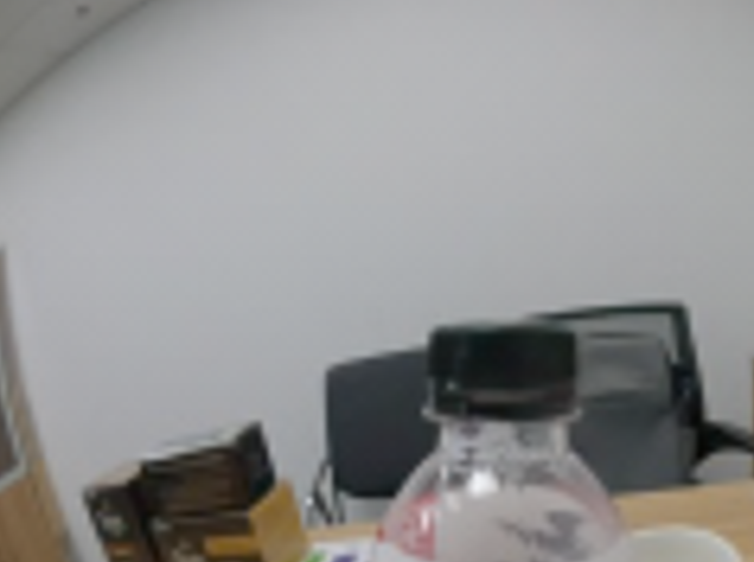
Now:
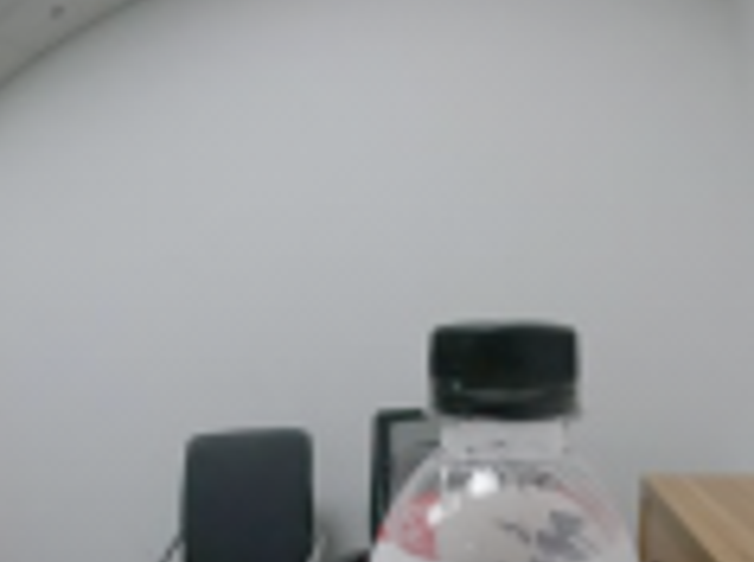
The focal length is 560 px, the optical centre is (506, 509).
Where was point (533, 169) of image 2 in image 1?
[610, 102]
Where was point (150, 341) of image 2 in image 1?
[262, 291]
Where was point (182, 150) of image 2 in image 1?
[263, 113]
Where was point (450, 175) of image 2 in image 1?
[537, 112]
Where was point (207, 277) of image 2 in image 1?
[315, 224]
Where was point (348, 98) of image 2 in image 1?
[426, 52]
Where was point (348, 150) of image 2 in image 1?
[436, 97]
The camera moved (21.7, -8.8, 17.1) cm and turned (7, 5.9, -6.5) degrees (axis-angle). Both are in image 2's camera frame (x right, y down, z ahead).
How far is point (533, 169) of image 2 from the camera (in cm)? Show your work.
In image 1: (610, 102)
Lens distortion: too large to triangulate
Estimated depth ≈ 130.1 cm
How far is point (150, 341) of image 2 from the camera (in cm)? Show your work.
In image 1: (262, 291)
Lens distortion: too large to triangulate
Estimated depth ≈ 140.2 cm
